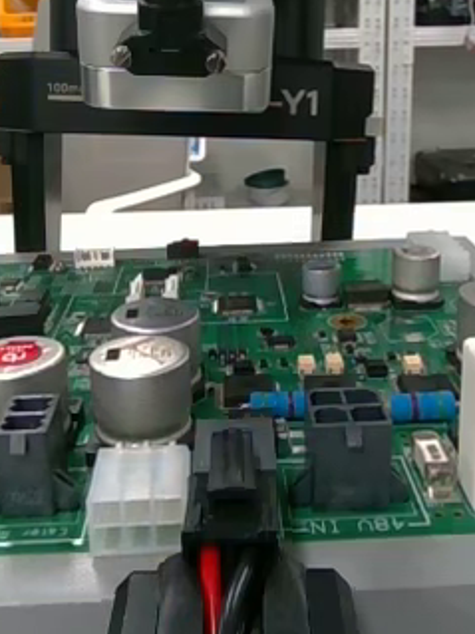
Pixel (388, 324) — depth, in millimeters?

194 mm.

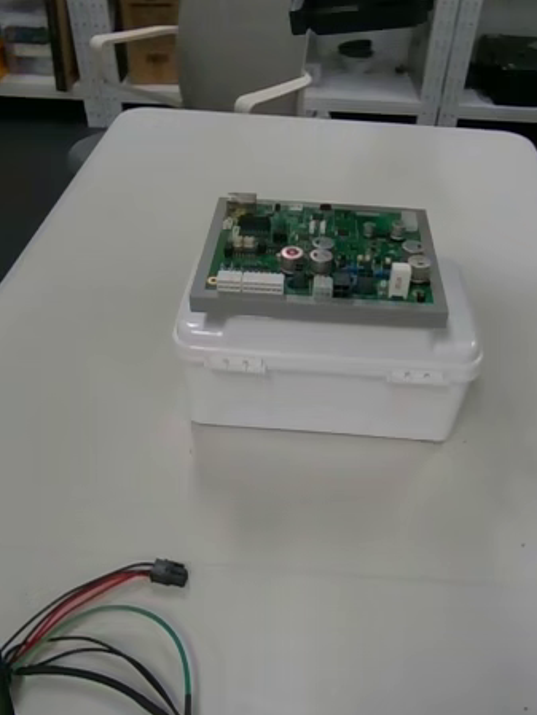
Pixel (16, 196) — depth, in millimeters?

2259 mm.

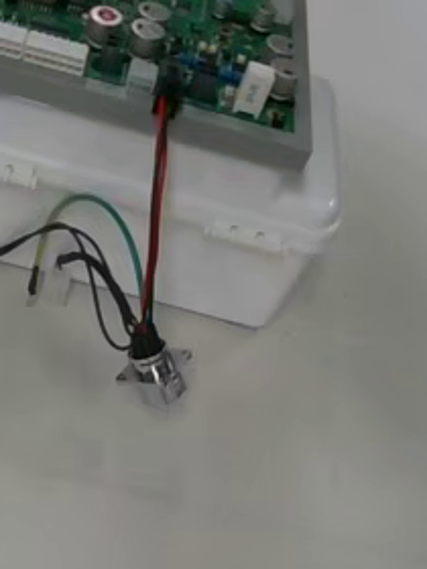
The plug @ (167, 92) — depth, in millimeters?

420 mm.

